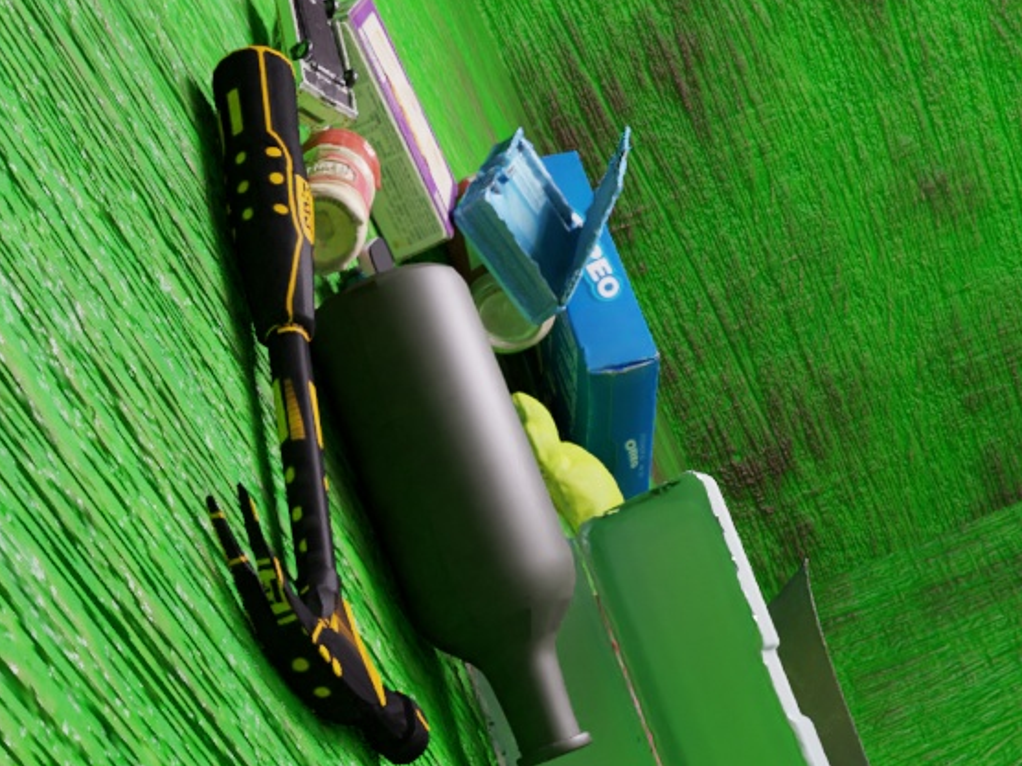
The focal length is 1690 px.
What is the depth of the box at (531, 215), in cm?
111.0
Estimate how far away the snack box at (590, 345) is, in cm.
131.6
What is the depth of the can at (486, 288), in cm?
121.8
